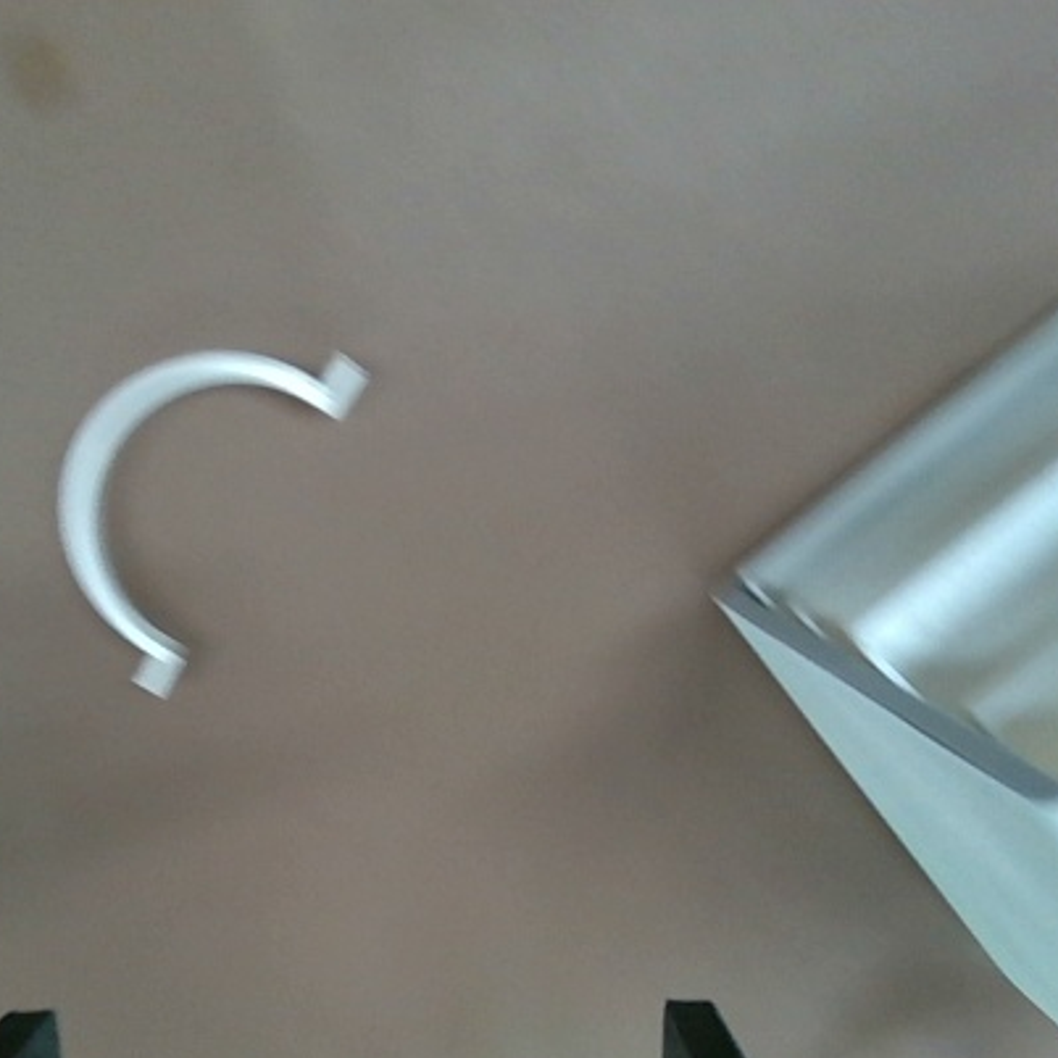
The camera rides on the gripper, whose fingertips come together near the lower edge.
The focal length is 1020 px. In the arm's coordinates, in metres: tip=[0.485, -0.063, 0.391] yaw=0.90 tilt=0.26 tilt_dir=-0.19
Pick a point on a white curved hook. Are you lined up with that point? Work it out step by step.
White curved hook: at (169, 380)
Going straight down, the gripper lands at: (319, 529)
Gap right in the image: about -0.068 m
Gap up in the image: about 0.079 m
Image right, in the arm's axes = (cos(yaw), sin(yaw)) = (cos(0.90), sin(0.90)) = (0.622, 0.783)
Image up, in the arm's axes = (-sin(yaw), cos(yaw)) = (-0.783, 0.622)
Move = gap right * image right + gap up * image up = -0.068 * (0.622, 0.783) + 0.079 * (-0.783, 0.622) = (-0.104, -0.004) m
New position = tip + move = (0.485, -0.063) + (-0.104, -0.004) = (0.381, -0.067) m
Length of the move = sqrt((-0.104)^2 + (-0.004)^2) = 0.104 m
Lined up (within 0.02 m)? 0.104 >= 0.02, so no
